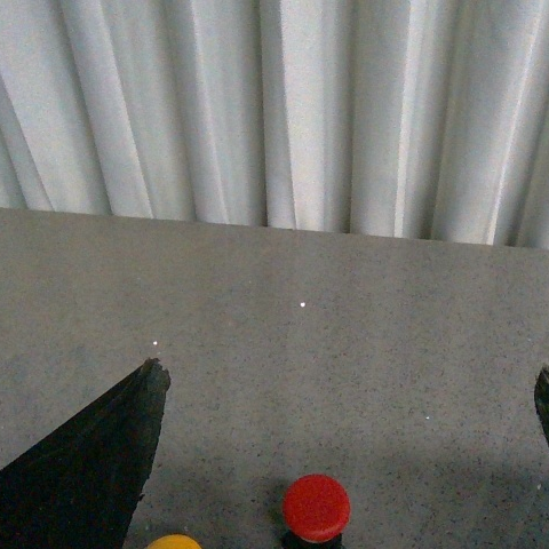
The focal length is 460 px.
Q1. How far must the jaws travel forward to reach the level of the red-capped button at pixel column 317, row 508 in cm?
A1. about 7.9 cm

Q2. Q: lateral offset of the red-capped button at pixel column 317, row 508 from the end effector's fingertips. Measure in cm.
A2. 0.2 cm left

